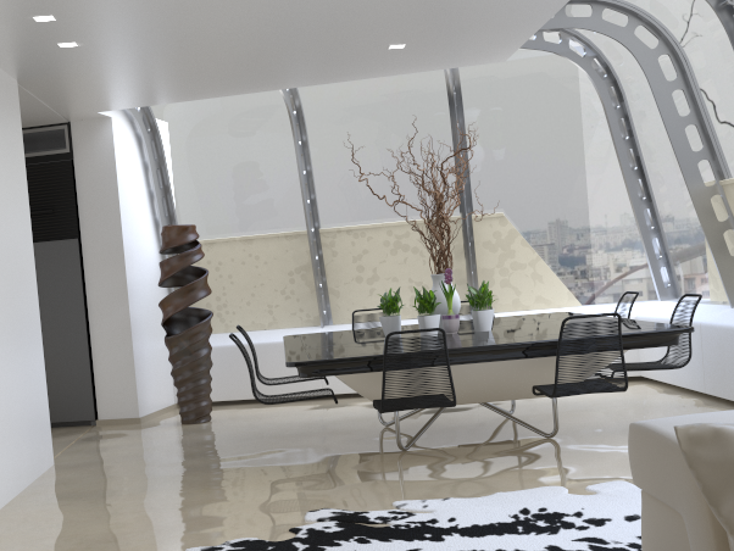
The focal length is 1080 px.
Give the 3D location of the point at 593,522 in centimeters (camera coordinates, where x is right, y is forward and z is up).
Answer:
(105, 505, -115)

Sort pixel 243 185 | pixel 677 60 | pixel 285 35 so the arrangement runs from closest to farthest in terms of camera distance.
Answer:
pixel 285 35 → pixel 677 60 → pixel 243 185

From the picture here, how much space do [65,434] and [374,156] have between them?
401 centimetres

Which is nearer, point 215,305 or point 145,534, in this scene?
point 145,534

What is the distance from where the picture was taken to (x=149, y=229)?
1082cm

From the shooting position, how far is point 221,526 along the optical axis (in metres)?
5.57

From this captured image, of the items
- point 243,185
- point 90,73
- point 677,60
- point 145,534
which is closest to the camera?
point 145,534

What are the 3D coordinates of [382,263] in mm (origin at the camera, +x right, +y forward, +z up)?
(151, 11021, 115)

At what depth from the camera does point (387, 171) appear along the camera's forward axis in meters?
10.8

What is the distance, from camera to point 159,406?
10652 mm

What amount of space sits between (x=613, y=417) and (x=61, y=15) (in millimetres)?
4882

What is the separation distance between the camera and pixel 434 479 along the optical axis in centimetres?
638

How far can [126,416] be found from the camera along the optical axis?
10142mm

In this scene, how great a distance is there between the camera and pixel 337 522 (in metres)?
5.43

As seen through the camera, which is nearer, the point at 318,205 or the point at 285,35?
the point at 285,35

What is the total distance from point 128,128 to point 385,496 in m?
5.77

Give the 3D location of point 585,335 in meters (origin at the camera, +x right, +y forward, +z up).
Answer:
(1.24, 6.21, -0.35)

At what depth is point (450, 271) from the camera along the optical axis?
7.88 meters

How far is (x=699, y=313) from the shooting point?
9.11 metres

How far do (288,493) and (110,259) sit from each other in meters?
4.54

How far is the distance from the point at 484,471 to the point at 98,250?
5.08m

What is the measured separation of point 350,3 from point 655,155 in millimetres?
4340
